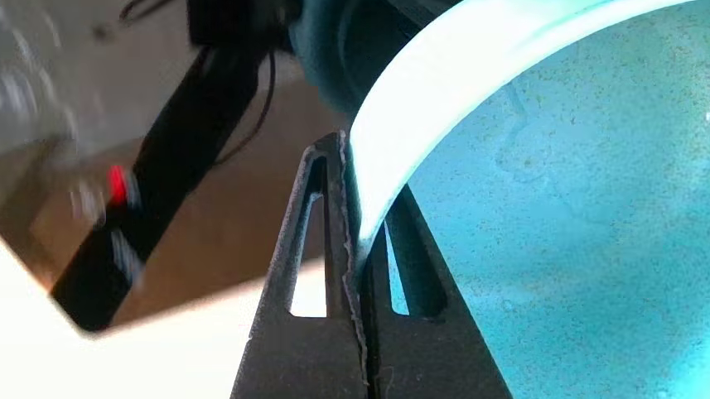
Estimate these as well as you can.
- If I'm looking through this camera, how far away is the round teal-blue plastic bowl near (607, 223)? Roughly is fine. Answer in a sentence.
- The image puts the round teal-blue plastic bowl near (607, 223) at a depth of 171 millimetres.
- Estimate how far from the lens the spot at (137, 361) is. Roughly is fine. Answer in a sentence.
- Along the camera's viewing axis, the spot at (137, 361) is 257 millimetres out.
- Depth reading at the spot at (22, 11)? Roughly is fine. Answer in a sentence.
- In camera coordinates, the spot at (22, 11) has a depth of 160 millimetres.
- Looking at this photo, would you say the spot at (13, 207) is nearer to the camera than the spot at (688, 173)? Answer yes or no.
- No.
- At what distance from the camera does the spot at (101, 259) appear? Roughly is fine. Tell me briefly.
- The scene depth at the spot at (101, 259) is 218 millimetres.
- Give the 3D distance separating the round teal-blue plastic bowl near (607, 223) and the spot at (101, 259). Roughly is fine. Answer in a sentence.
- The round teal-blue plastic bowl near (607, 223) and the spot at (101, 259) sit about 189 millimetres from each other.
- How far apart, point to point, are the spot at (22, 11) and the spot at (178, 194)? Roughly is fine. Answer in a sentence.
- From the spot at (22, 11) to the spot at (178, 194) it is 85 millimetres.
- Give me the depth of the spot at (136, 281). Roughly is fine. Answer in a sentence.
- Relative to the camera, the spot at (136, 281) sits at a depth of 228 millimetres.
